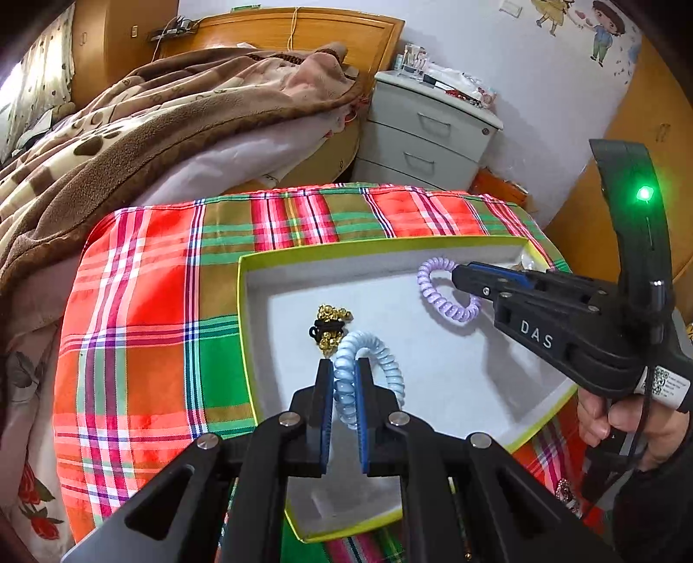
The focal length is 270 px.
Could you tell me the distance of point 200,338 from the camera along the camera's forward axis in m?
0.143

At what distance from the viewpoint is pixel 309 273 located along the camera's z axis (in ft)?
0.560

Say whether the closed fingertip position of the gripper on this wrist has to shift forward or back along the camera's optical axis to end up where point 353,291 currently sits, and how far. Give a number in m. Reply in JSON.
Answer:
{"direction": "forward", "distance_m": 0.052}

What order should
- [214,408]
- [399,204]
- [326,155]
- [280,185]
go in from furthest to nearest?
[326,155], [280,185], [399,204], [214,408]

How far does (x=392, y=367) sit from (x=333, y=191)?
6.98 inches

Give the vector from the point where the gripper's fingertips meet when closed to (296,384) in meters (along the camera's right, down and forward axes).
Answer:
(-0.025, 0.013, 0.010)

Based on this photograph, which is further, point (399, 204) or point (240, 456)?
point (399, 204)

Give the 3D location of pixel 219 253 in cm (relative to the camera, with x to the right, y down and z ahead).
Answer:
(-9.0, -3.2, 17.8)

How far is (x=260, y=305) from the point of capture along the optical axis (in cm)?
16.1

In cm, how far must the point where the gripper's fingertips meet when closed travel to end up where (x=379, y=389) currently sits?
3.5

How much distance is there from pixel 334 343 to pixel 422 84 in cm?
81.9

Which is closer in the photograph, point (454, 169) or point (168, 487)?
point (168, 487)

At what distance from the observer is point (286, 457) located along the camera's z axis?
0.210 ft

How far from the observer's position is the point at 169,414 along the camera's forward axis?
0.372ft

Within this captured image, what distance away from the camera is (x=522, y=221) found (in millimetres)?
320

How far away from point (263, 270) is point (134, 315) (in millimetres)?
94

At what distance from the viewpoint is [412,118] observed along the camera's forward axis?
25.16 inches

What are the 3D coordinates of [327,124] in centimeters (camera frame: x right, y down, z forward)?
(-3.6, -39.8, 51.9)

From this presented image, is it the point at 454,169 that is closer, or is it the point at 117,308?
the point at 117,308

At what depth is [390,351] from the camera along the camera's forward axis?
16.2cm

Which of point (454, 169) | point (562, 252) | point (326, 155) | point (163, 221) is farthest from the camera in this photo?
point (562, 252)

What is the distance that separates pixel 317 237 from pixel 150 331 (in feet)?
0.463

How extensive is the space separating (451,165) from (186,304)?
2.715 ft

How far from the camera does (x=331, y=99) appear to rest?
0.492m

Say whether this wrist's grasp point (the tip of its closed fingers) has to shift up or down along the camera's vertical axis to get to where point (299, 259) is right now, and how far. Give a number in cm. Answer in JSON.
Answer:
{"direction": "up", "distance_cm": 5.8}

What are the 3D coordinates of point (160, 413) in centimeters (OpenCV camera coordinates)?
(-10.1, 6.4, 11.2)

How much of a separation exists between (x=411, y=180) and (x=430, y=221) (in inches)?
25.37
